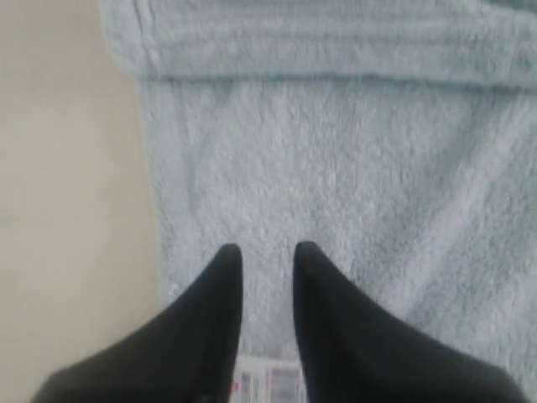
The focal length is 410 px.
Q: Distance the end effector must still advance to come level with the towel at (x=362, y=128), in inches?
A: 3.6 inches
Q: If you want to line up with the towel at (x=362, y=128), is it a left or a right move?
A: right
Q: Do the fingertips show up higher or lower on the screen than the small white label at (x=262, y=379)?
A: higher
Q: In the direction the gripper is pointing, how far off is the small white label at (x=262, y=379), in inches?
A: 2.0 inches
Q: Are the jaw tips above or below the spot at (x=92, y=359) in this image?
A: above
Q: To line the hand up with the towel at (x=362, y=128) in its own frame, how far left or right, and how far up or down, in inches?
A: 1.7 inches to the right and 1.1 inches up
